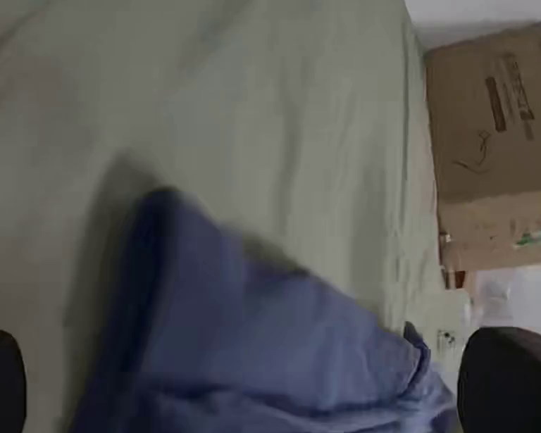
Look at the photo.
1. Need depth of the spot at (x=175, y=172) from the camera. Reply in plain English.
The depth is 0.191 m.
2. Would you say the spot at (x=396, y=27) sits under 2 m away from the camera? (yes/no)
Yes.
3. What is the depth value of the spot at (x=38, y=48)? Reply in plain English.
It's about 0.126 m away.
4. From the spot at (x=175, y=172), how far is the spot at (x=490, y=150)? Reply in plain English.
About 1.040 m apart.
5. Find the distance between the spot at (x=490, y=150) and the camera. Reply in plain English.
Estimated at 0.989 m.
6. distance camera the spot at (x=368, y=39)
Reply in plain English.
0.556 m.
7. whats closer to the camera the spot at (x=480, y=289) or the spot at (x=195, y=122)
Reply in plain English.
I'd say the spot at (x=195, y=122).
